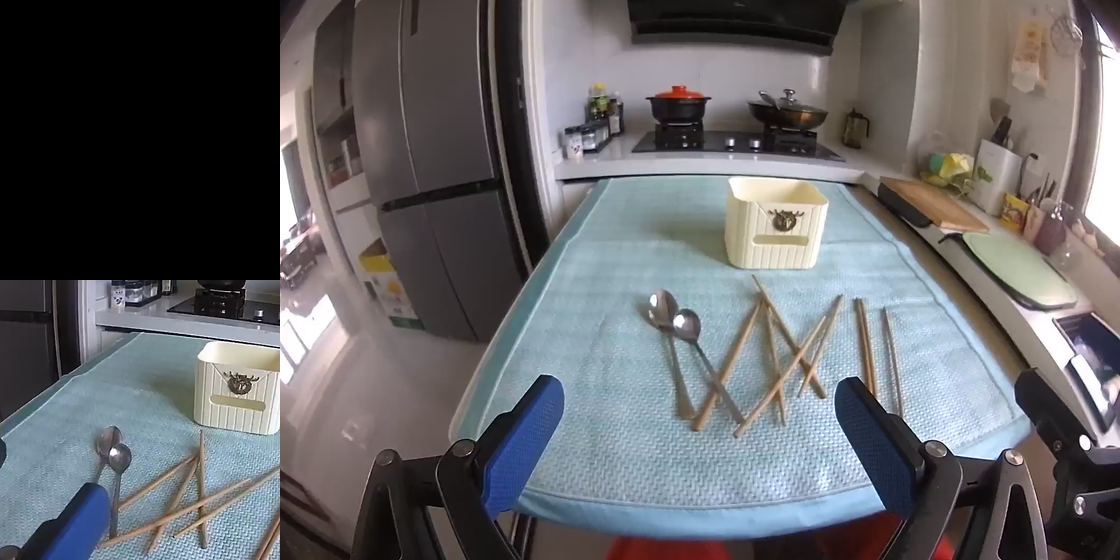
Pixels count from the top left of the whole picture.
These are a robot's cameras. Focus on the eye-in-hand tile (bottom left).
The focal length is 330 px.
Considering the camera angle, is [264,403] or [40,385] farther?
[40,385]

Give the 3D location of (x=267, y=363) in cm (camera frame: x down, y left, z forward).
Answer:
(-11.2, -25.1, 59.9)

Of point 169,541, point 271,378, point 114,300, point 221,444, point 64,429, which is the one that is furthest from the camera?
point 114,300

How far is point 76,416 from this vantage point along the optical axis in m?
0.646

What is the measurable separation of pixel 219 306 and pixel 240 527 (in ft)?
3.361

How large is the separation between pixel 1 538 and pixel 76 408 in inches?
13.57

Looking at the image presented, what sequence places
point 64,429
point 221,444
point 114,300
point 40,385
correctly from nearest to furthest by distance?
1. point 221,444
2. point 64,429
3. point 114,300
4. point 40,385

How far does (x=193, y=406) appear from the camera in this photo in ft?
2.162

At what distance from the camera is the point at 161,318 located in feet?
3.526

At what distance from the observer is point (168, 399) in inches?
27.30

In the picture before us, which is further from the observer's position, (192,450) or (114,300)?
(114,300)

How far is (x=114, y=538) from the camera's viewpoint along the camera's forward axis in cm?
37.6

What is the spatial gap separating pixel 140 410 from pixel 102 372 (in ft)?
0.710

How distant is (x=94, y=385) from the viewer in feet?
2.491

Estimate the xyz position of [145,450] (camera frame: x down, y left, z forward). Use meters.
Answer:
(0.050, -0.009, 0.541)

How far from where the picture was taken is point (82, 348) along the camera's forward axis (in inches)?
46.86

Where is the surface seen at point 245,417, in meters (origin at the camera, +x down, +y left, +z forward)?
(-0.004, -0.186, 0.552)

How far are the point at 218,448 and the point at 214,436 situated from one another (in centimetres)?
3.6

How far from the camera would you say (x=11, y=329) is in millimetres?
1316

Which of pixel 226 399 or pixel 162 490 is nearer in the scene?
pixel 162 490

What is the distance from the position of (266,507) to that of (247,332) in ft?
2.347

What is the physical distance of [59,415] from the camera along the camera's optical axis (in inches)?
25.41

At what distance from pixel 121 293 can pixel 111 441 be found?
808mm
